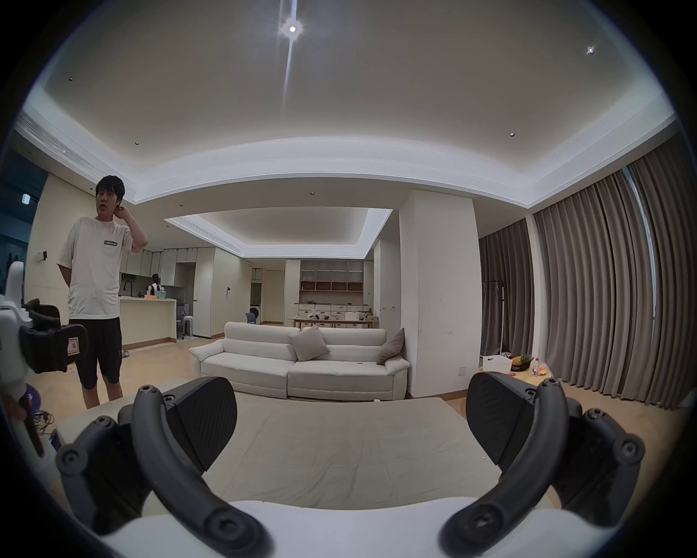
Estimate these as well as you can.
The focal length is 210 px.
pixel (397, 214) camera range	2.87 metres
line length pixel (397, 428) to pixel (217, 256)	5.59 metres
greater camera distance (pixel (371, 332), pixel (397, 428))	pixel (371, 332)
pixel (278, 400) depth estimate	1.15 metres
